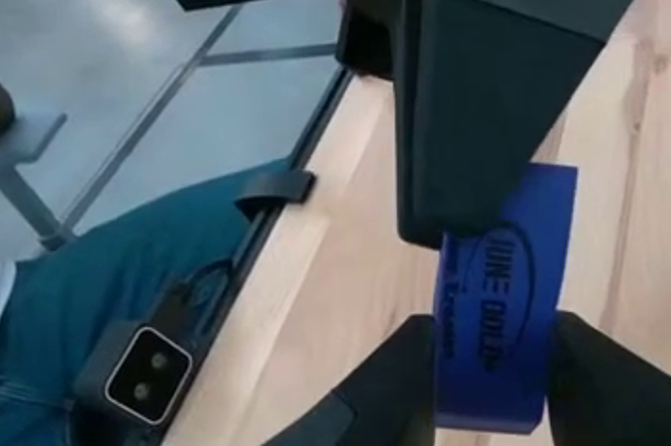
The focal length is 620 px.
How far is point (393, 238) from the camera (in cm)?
38.1
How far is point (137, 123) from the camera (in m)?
2.323
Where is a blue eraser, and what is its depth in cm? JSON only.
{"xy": [495, 297], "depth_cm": 9.9}
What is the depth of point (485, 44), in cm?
9.6
